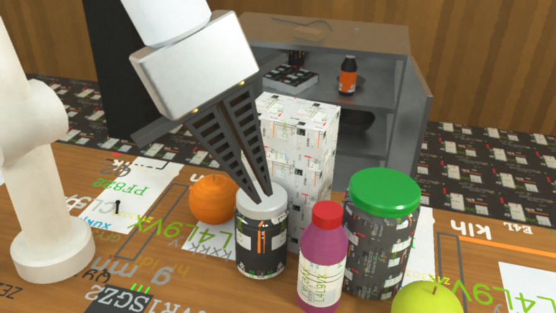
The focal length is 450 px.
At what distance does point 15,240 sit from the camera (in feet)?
1.722

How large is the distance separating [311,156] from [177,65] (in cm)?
25.5

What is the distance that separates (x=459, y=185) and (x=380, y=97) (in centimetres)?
107.3

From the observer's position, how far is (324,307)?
48.1 centimetres

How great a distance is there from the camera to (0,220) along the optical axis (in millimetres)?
606

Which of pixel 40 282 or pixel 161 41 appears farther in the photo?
pixel 40 282

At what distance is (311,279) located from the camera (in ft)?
1.520

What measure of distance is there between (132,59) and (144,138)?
46 millimetres

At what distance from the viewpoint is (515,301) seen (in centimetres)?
51.3

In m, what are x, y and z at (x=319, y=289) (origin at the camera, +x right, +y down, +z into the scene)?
(0.043, 0.138, 0.467)

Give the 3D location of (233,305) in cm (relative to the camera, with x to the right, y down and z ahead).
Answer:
(-5.0, 16.5, 49.8)

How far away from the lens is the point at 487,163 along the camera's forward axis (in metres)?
2.481

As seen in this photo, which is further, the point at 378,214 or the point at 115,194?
the point at 115,194

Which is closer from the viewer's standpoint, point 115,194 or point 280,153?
point 280,153

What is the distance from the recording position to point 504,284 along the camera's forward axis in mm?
535

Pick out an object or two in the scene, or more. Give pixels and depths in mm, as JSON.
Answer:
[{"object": "jar", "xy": [378, 231], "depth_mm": 450}, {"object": "bottle", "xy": [322, 259], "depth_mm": 444}]

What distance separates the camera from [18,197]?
0.470 m

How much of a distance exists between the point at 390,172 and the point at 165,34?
1.035ft
